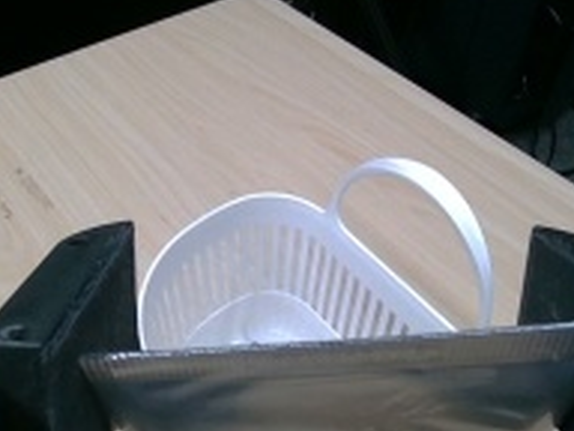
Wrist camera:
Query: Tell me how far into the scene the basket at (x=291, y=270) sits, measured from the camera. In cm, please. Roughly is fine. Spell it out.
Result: Thirty-four centimetres
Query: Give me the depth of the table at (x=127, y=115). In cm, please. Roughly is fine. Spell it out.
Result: Fifty-one centimetres
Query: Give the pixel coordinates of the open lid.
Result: Not in this picture
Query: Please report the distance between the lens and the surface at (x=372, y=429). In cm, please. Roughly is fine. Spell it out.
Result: Seven centimetres
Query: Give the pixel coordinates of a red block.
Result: Not in frame
